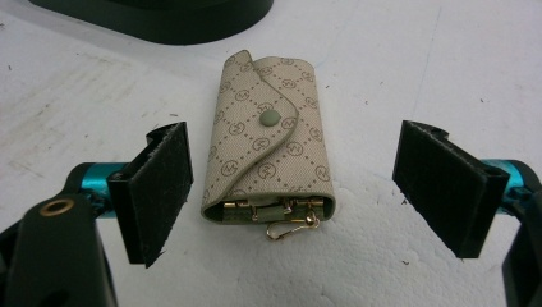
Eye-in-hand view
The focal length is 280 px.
### Give me the width of the beige patterned key pouch located at <267, 182>, please.
Something like 5.8 centimetres.

### What distance separates the beige patterned key pouch located at <267, 182> from the camera?
Somewhere near 12.5 centimetres.

